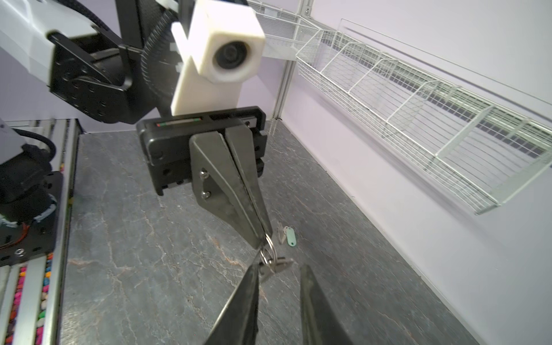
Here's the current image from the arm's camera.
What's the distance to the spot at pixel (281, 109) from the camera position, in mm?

about 938 millimeters

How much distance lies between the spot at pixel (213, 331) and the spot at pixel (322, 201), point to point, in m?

about 0.589 meters

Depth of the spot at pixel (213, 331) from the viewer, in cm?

about 6.5 centimeters

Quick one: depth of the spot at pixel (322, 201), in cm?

about 62.8 centimeters

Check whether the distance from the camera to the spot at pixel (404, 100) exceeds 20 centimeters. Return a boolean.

true

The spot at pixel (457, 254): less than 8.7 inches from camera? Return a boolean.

false

